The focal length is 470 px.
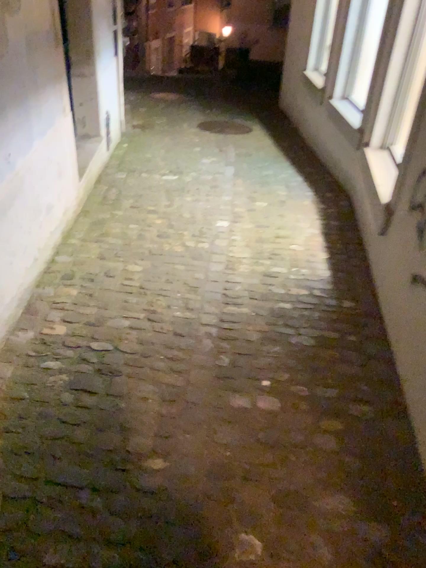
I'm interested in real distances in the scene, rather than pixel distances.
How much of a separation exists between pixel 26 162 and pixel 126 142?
9.43ft

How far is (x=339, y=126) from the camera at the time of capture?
4340 millimetres

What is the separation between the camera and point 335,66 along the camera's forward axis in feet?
15.0

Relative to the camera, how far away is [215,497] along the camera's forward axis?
1363 millimetres

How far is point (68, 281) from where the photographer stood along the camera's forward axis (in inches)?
92.7

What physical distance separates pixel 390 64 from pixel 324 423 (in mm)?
2630

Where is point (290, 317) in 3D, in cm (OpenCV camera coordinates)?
(37, 18, 220)

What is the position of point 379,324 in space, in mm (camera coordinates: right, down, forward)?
(775, 213, 2176)

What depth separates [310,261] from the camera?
2.70m

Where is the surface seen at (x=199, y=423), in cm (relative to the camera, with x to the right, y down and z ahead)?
(-4, 50, 161)

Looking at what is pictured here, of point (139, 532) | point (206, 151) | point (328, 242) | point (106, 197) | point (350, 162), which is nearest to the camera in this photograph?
point (139, 532)

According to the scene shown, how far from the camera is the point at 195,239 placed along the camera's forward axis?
2.91 meters

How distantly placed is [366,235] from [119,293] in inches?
63.3

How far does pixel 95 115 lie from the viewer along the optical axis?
3.95m

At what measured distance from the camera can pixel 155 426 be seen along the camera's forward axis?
1.59 metres

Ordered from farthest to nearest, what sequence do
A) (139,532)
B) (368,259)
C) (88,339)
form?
(368,259) > (88,339) > (139,532)

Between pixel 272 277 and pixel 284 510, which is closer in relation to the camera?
pixel 284 510

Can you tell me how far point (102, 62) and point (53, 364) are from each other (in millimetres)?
3018

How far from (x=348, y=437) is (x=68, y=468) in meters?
0.90

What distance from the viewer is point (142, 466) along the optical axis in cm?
144

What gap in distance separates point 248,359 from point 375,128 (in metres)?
2.33

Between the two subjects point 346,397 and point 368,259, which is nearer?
point 346,397

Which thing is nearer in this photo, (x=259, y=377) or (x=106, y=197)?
(x=259, y=377)
